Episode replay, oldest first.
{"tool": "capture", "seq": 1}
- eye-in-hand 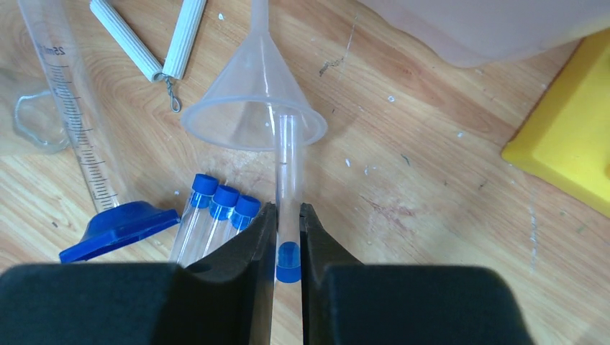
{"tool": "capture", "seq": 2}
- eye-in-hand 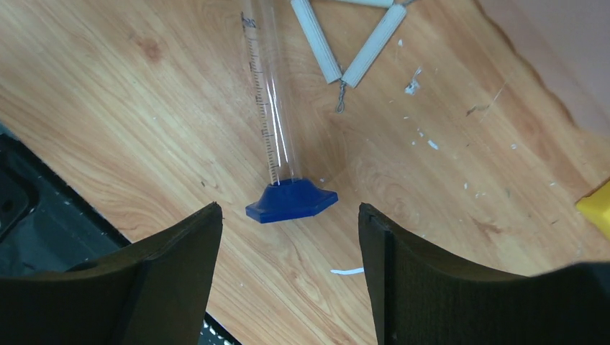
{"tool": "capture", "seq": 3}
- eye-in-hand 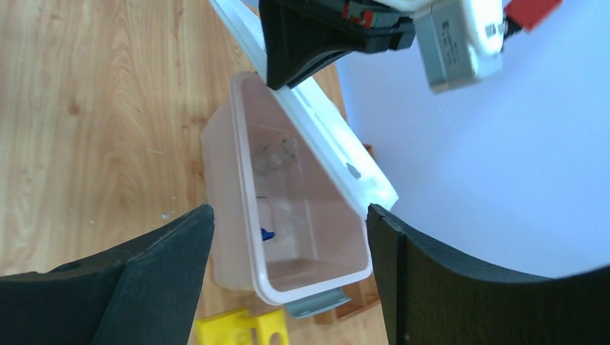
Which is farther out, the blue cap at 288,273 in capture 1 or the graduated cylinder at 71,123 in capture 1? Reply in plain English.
My answer is the graduated cylinder.

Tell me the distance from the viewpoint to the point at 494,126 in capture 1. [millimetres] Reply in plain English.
The depth is 156 millimeters.

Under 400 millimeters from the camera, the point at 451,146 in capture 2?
Yes.

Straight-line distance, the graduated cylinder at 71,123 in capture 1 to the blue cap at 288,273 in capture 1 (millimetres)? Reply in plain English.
About 147 millimeters.

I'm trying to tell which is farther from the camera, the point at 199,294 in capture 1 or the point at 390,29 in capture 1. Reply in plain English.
The point at 390,29 in capture 1 is more distant.

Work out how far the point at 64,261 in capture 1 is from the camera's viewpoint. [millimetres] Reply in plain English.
Roughly 133 millimeters from the viewpoint.

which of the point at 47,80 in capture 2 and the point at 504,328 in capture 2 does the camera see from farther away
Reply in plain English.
I think the point at 47,80 in capture 2.

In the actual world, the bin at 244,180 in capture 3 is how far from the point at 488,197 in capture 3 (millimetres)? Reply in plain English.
It's about 489 millimeters.

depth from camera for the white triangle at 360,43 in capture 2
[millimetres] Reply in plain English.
Somewhere near 197 millimeters.

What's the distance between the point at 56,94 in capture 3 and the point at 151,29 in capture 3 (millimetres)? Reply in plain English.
About 190 millimeters apart.

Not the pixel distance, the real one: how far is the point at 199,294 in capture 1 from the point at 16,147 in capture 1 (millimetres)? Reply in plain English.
About 222 millimeters.

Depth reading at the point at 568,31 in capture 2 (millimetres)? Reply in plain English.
It's about 187 millimeters away.

